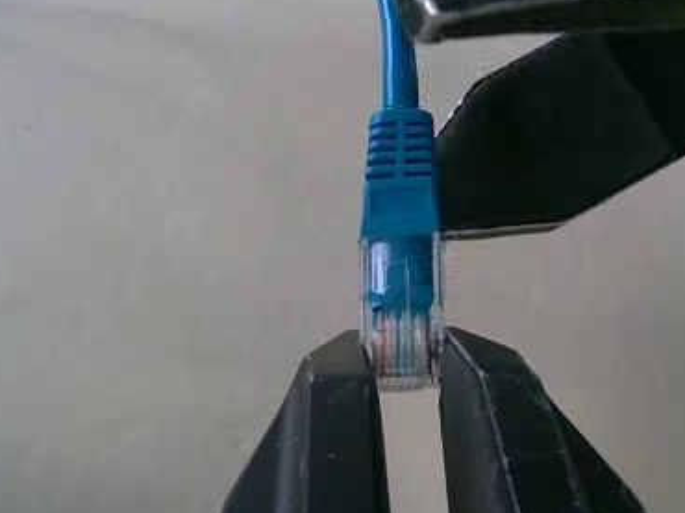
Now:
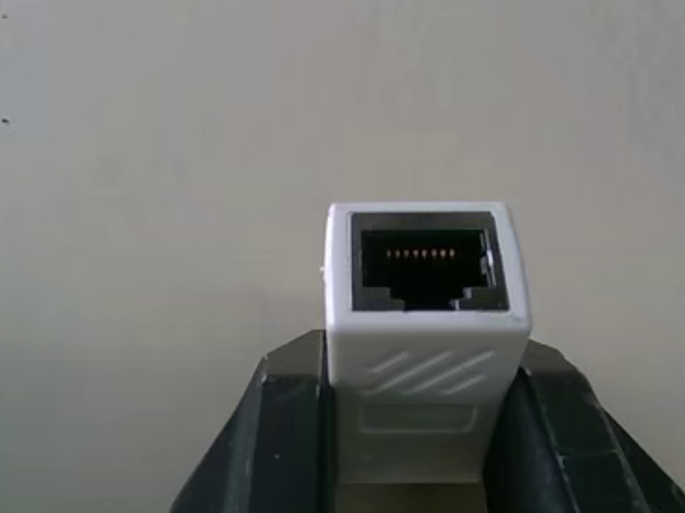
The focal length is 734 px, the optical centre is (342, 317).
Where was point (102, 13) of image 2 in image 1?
[78, 182]
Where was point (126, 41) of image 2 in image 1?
[90, 210]
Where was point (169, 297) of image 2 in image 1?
[49, 451]
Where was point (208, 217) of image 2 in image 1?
[110, 381]
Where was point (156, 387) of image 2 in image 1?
out of view
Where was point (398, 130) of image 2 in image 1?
[311, 325]
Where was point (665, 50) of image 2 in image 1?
[582, 286]
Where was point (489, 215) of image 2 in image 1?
moved
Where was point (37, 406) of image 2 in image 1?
out of view
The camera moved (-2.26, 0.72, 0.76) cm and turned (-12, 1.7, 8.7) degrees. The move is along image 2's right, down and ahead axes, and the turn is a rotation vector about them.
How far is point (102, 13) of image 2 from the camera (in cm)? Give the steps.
In image 1: (78, 182)
Lens distortion: small
Corrected for the turn = (78, 182) rotated by (12, -1.7, -8.7) degrees = (6, 60)
Shift in x = 6 - 102 = -96 px
Pixels from centre = 6 - 342 = -336 px
Depth = (focal length × move right - pixels from centre × move ahead) / shift = (734 × (-2.26) - (-336) × 0.76) / (-96) = (-1658.84 - (-255.36)) / (-96) = -1403.48 / (-96) = 14.6 cm
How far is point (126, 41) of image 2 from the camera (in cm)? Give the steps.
In image 1: (90, 210)
Lens distortion: small
Corrected for the turn = (90, 210) rotated by (12, -1.7, -8.7) degrees = (26, 89)
Shift in x = 26 - 126 = -100 px
Pixels from centre = 26 - 342 = -316 px
Depth = (focal length × move right - pixels from centre × move ahead) / shift = (734 × (-2.26) - (-316) × 0.76) / (-100) = (-1658.84 - (-240.16)) / (-100) = -1418.68 / (-100) = 14.2 cm
